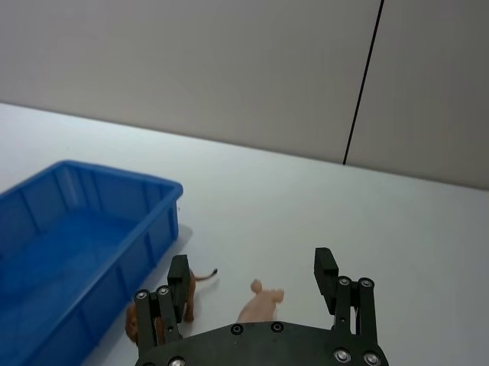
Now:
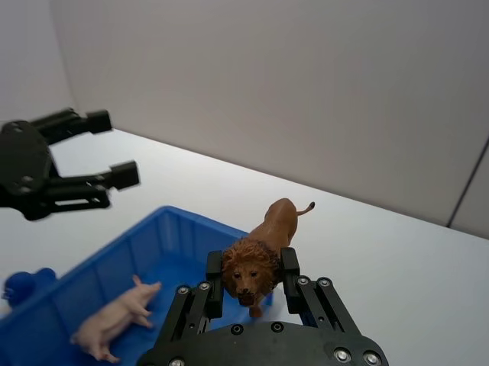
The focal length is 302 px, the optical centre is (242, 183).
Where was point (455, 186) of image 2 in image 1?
[343, 125]
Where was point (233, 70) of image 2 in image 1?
[133, 31]
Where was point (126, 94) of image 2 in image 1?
[25, 66]
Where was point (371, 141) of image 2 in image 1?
[269, 91]
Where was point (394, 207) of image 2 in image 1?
[298, 152]
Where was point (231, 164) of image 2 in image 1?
[146, 130]
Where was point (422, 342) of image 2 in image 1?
[309, 249]
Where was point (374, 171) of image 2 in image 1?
[276, 121]
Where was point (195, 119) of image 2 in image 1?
[104, 87]
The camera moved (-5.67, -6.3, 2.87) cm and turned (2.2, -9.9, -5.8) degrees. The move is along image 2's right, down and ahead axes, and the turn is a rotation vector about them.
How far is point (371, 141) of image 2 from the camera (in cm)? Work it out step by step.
Match in image 1: (269, 91)
Lens distortion: small
With the camera's turn undone = (269, 91) rotated by (-2.2, 9.9, 5.8) degrees = (331, 107)
Parallax in x = 331 − 371 = -40 px
Pixels from centre = 331 − 242 = 89 px
Depth = (focal length × move right − pixels from centre × move ahead) ÷ parallax = (302 × (-5.67) − 89 × 2.87) ÷ (-40) = (-1712.34 − 255.43) ÷ (-40) = -1967.77 ÷ (-40) = 49.2 cm
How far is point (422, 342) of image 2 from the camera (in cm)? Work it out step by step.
Match in image 1: (309, 249)
Lens distortion: small
With the camera's turn undone = (309, 249) rotated by (-2.2, 9.9, 5.8) degrees = (359, 275)
Parallax in y = 275 − 342 = -67 px
Pixels from centre = 275 − 183 = 92 px
Depth = (focal length × move down − pixels from centre × move ahead) ÷ parallax = (302 × (-6.3) − 92 × 2.87) ÷ (-67) = (-1902.6 − 264.04) ÷ (-67) = -2166.64 ÷ (-67) = 32.3 cm
